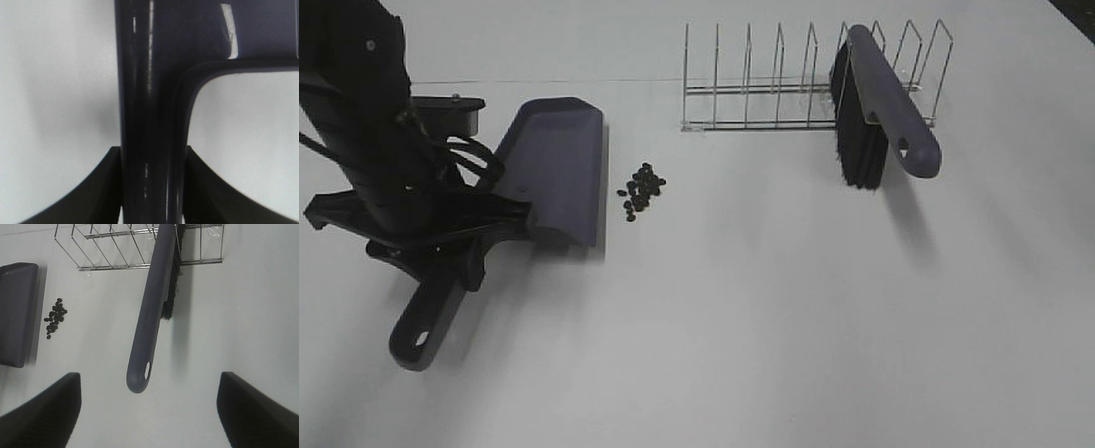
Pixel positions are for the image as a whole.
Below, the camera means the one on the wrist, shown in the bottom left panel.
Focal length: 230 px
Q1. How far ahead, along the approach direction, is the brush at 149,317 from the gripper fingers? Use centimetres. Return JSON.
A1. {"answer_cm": 19.1}

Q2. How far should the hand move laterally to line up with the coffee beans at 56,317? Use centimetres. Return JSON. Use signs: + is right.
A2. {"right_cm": -18.8}

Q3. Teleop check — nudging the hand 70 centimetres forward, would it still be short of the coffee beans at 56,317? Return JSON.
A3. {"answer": false}

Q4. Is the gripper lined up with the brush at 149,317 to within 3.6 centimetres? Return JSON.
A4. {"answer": true}

